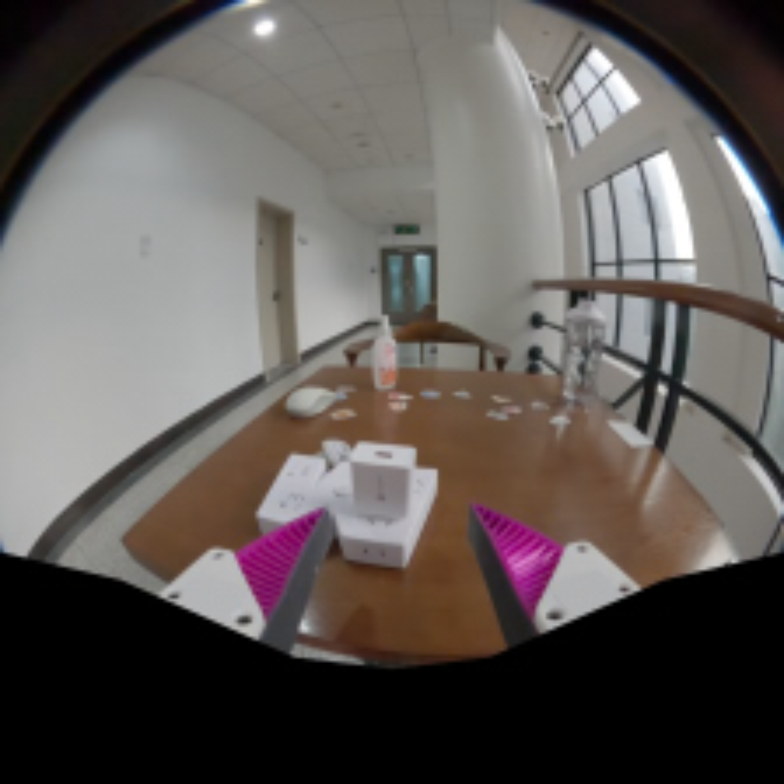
camera frame: the location of the white power strip at [355, 523] relative to the white cube charger at [383, 470], as left/right, up/down, forward/back distances?
left 0.9 inches / down 1.9 inches / forward 0.6 inches
Hey, can you tell me if the white cube charger is narrower than 3 inches? Yes or no?
yes
With respect to the pink bottle, where is the white power strip in depth from the camera: farther or closer?
closer
Compared to the white power strip, which way vertically is the pink bottle in the image, down or up?
up
